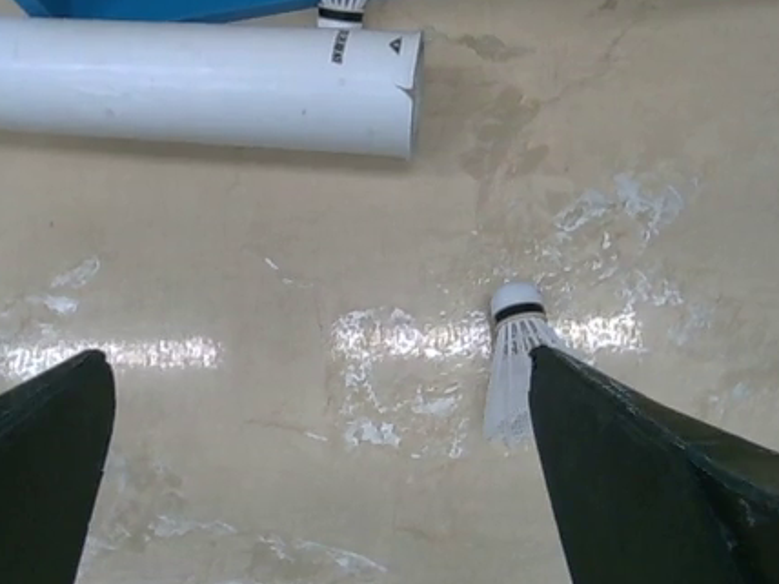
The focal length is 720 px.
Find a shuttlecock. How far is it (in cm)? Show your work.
Position in the image: (515, 359)
Edge pixels: (520, 445), (528, 283)
Size in the image = √((528 − 520)² + (445 − 283)²) = 162 px
Actual size ≈ 8.2 cm
Depth = focal length × actual size / size in the image = 720 × 8.2 / 162 = 36.4 cm
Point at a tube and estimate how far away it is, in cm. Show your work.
Position in the image: (93, 82)
Edge pixels: (78, 134), (85, 20)
Size in the image = √((85 − 78)² + (134 − 20)²) = 114 px
Actual size ≈ 6.2 cm
Depth = focal length × actual size / size in the image = 720 × 6.2 / 114 = 39.2 cm
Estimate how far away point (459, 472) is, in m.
0.37
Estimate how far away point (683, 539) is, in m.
0.09
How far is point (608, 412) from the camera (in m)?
0.11
